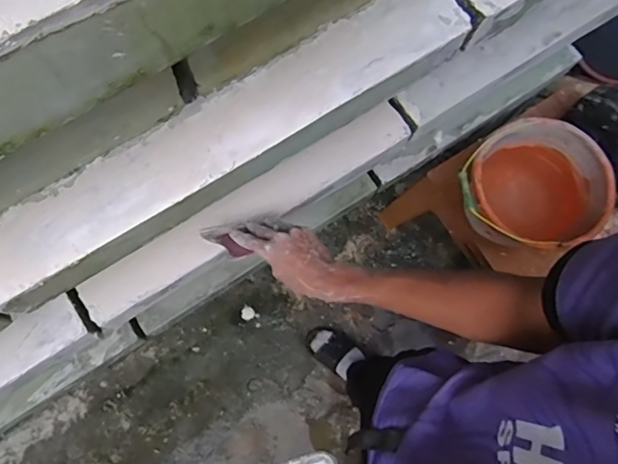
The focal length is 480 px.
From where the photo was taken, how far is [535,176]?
1098 mm

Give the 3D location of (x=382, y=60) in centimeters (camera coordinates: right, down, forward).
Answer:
(8.1, -19.1, 53.4)

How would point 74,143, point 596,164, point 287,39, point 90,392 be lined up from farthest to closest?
point 90,392, point 596,164, point 287,39, point 74,143

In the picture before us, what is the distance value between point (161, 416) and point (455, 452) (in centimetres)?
119.7

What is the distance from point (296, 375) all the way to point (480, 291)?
1064 mm

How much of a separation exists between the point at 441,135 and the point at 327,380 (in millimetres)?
795

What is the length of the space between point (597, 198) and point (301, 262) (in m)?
0.753

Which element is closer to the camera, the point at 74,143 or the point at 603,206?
the point at 74,143

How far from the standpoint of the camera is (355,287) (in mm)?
580

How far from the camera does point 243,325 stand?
4.871 ft

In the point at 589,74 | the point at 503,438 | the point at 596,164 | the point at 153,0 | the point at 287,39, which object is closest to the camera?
the point at 153,0

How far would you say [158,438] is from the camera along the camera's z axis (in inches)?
55.18

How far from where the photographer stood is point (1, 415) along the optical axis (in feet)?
3.011

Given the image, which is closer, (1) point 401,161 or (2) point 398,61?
(2) point 398,61

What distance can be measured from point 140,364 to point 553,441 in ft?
4.328

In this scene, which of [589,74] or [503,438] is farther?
[589,74]

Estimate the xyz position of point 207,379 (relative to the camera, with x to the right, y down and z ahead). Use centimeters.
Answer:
(-31.5, 45.5, 145.3)

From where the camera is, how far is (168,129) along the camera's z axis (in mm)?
500

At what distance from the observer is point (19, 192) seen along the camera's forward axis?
0.453 meters

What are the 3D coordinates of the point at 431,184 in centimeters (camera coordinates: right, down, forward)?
(29.4, -11.5, 115.8)

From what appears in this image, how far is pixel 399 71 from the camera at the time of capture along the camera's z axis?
53.5cm

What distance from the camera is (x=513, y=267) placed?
43.83 inches

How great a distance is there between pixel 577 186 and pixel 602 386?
0.882 m
